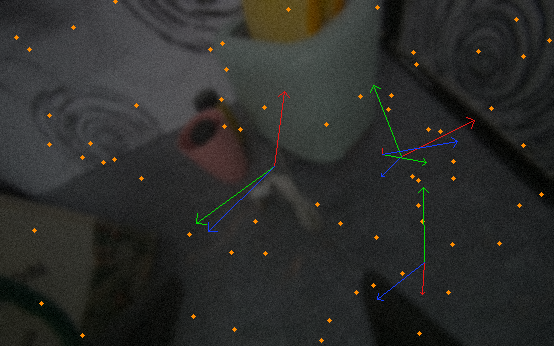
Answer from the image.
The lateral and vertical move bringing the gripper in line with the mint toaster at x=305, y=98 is 3.5 centimetres to the right and 6.1 centimetres up.
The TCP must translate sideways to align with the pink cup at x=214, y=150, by 8.0 centimetres to the left.
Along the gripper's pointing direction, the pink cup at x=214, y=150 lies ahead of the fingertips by 18.8 centimetres.
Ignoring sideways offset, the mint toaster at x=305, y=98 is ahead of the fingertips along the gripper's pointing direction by 15.6 centimetres.
